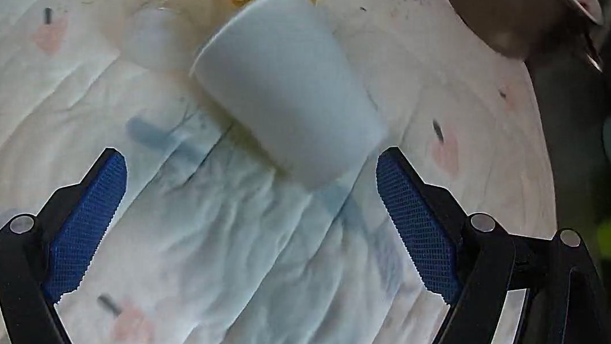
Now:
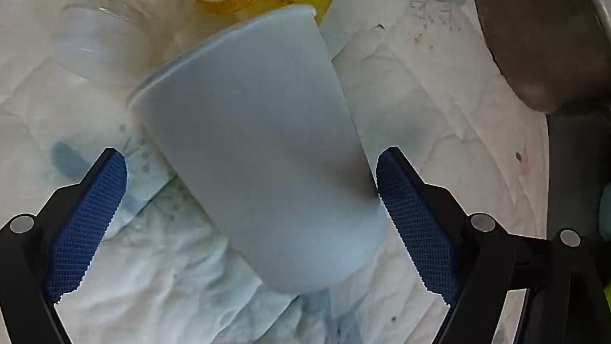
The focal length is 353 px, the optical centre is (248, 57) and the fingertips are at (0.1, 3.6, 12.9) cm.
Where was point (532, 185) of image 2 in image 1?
[522, 117]
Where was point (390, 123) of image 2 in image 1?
[383, 77]
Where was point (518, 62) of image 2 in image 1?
[483, 19]
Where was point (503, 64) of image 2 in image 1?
[472, 23]
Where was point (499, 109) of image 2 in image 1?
[476, 59]
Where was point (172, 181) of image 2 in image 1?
[226, 132]
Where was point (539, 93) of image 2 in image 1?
[508, 39]
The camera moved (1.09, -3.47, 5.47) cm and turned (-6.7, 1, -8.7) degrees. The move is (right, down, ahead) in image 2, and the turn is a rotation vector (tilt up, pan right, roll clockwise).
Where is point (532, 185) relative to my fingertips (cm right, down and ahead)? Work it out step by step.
Match in image 1: (522, 117)
Lens distortion: too large to triangulate
Depth by eye: about 18.1 cm
Right of the camera: about 20.6 cm
Down from the camera: about 9.2 cm
From the fingertips = (right, down, depth) - fingertips = (20.6, 9.2, 18.1) - (0.1, 3.6, 12.9) = (20.5, 5.6, 5.2) cm
Is that point where the fingertips would close? no
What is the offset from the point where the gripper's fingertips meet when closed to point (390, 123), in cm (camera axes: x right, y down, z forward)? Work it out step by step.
Match in image 1: (383, 77)
Lens distortion: small
With the camera's turn undone = (383, 77) rotated by (6.7, -1, 8.7) degrees = (374, 55)
Shift in y = 55 - 123 = -68 px
Pixels from centre = 55 - 57 = -2 px
Depth = (focal length * move down - pixels from centre * move ahead) / shift = (353 * (-3.47) - (-2) * 5.47) / (-68) = (-1224.91 - (-10.94)) / (-68) = -1213.97 / (-68) = 17.9 cm
Right of the camera: about 7.7 cm
Down from the camera: about 3.6 cm
From the fingertips = (right, down, depth) - fingertips = (7.7, 3.6, 17.9) - (0.1, 3.6, 12.9) = (7.6, 0.0, 5.0) cm
Is that point where the fingertips would close? no
